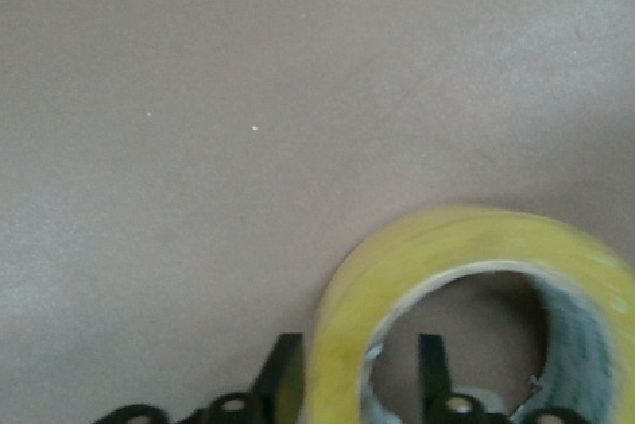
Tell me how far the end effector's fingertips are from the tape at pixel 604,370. 3.2 inches
